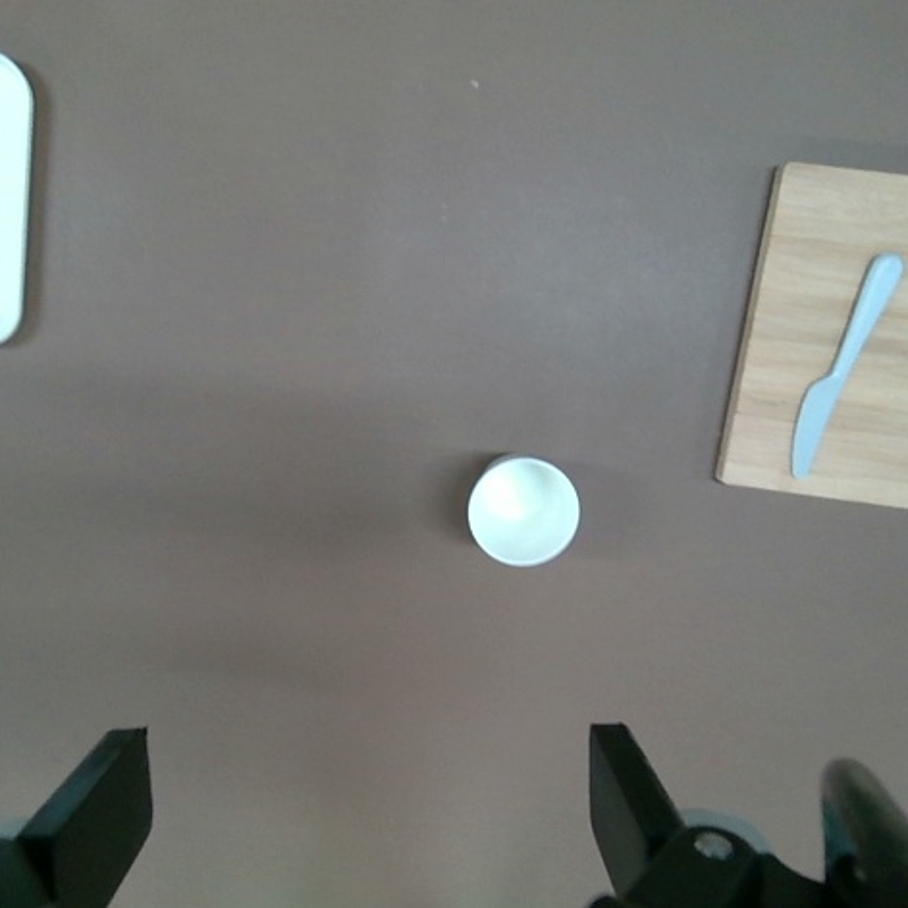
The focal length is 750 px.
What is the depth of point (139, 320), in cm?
59.4
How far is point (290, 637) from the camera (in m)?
0.633
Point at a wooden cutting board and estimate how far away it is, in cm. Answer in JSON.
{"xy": [887, 452], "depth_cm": 56.6}
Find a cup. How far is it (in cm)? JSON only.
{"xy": [523, 511], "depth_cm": 58.6}
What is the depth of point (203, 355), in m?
0.595
